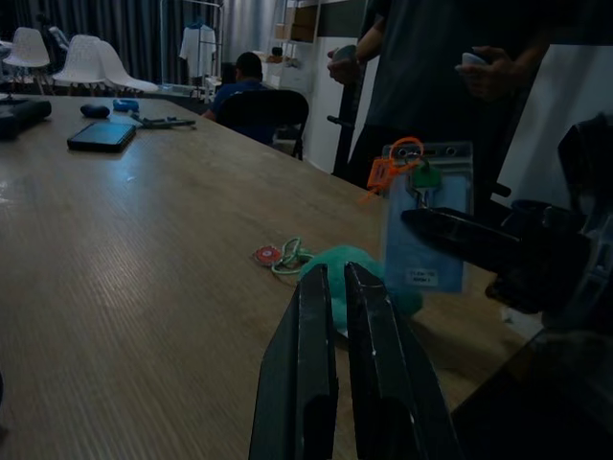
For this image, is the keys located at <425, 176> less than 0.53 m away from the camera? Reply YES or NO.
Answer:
YES.
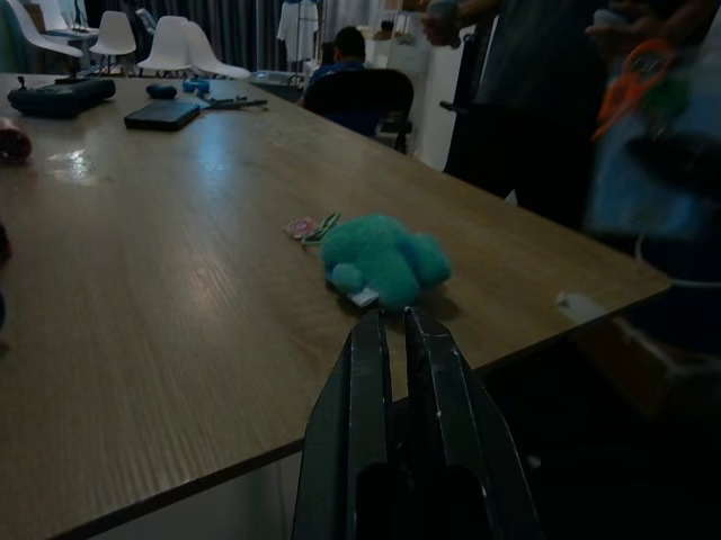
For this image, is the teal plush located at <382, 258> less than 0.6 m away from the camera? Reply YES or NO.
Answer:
YES.
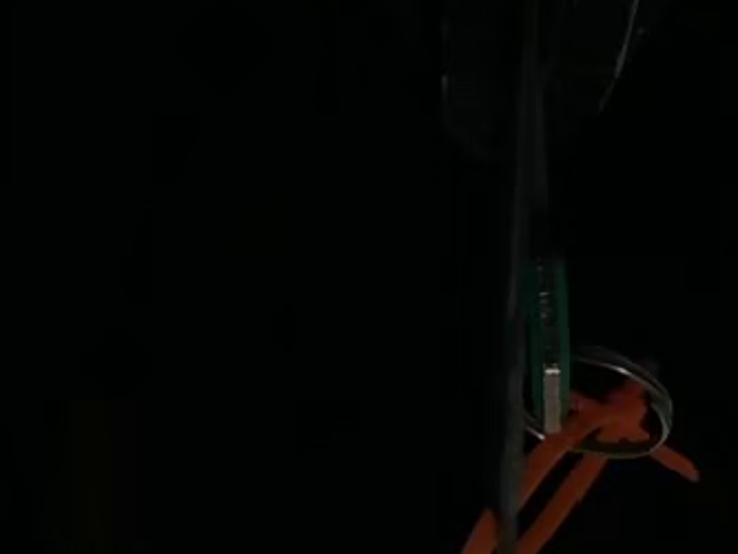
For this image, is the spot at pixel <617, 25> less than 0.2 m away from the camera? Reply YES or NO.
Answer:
YES.
